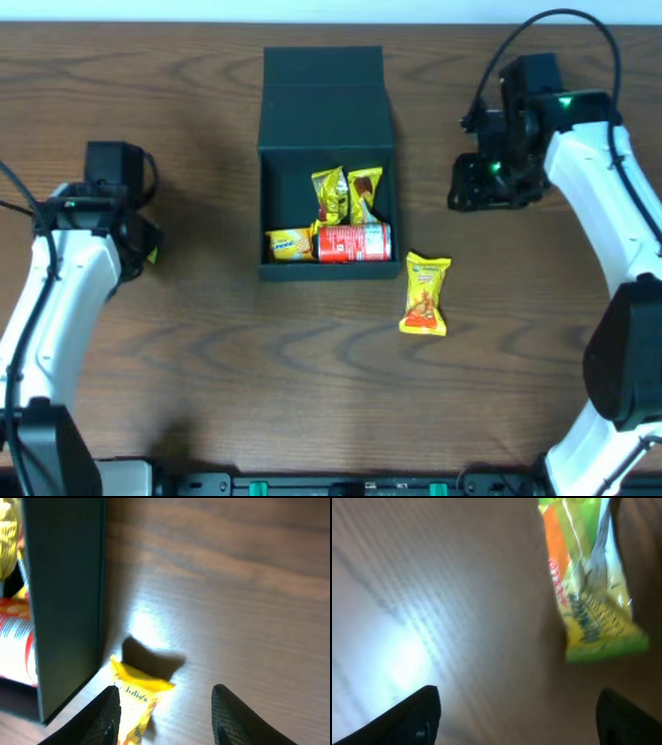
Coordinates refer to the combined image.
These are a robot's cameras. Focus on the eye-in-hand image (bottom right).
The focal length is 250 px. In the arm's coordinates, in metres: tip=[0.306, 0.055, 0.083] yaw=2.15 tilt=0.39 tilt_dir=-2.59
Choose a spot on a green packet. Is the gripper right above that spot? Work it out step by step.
Green packet: at (590, 574)
Spot straight below the gripper: (513, 647)
Offset right in the picture ≈ 0.050 m
Offset up in the picture ≈ 0.055 m
Picture right, in the arm's axes = (cos(yaw), sin(yaw)) = (cos(2.15), sin(2.15)) = (-0.547, 0.837)
Picture up, in the arm's axes = (-sin(yaw), cos(yaw)) = (-0.837, -0.547)
Move = offset right × picture right + offset up × picture up = 0.050 × (-0.547, 0.837) + 0.055 × (-0.837, -0.547) = (-0.073, 0.012) m
New position = tip + move = (0.306, 0.055) + (-0.073, 0.012) = (0.233, 0.067) m
Length of the move = √((-0.073)² + 0.012²) = 0.074 m
Lined up (within 0.02 m)? 0.074 ≥ 0.02, so no
